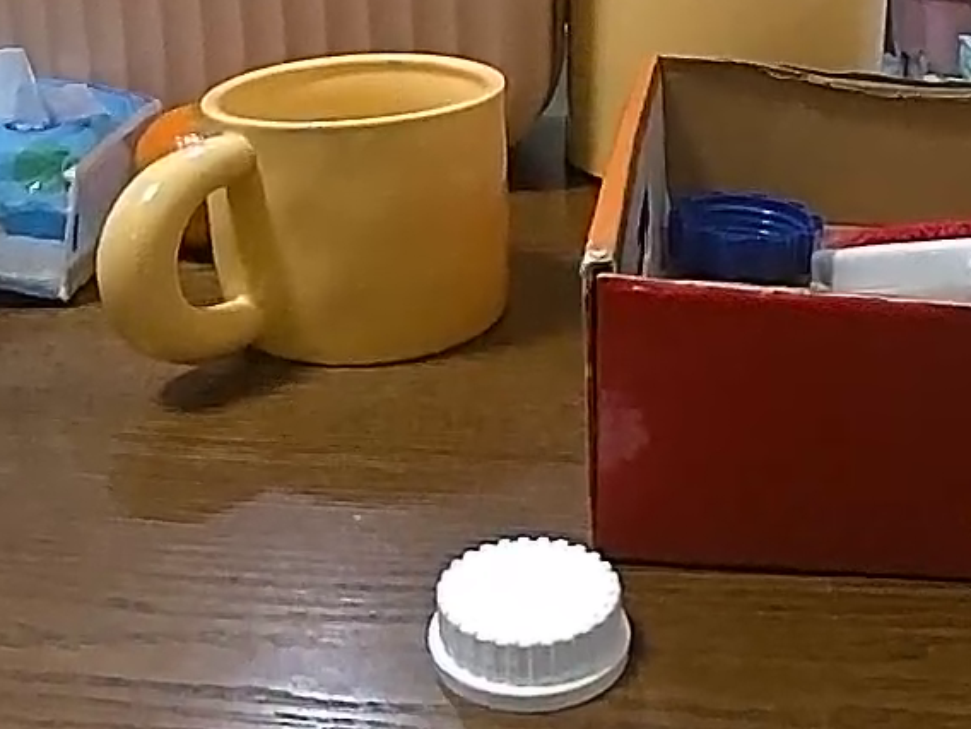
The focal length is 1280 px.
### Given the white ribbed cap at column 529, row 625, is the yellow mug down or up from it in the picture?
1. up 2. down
1

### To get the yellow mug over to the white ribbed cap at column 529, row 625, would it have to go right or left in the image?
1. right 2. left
1

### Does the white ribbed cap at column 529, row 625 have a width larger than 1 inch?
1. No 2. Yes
2

